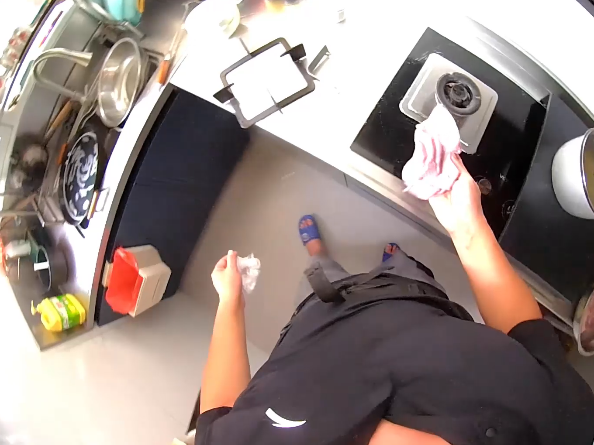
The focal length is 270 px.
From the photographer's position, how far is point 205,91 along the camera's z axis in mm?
664

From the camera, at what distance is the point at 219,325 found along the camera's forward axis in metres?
0.484

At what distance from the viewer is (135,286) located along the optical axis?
0.854 m

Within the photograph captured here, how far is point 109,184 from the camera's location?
0.749 m

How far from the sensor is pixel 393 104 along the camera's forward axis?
55.6 cm

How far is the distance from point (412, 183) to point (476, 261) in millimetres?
182

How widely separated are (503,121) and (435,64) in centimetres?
25.3

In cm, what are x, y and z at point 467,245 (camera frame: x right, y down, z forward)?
(26.5, 3.7, 35.9)

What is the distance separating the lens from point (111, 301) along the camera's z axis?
0.854 meters

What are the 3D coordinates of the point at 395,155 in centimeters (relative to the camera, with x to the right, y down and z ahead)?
(22.2, -15.5, 56.9)

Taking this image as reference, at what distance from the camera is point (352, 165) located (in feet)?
1.951

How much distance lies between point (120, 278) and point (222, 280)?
1.914 feet

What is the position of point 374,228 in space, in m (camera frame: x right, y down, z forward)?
(0.385, 0.032, 1.307)

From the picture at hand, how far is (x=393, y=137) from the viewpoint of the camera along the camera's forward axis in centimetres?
56.6

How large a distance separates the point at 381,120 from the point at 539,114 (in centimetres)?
49.8

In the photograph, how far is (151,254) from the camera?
3.037 ft

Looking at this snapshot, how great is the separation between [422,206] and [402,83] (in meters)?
0.305

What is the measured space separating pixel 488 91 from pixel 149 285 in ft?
4.048
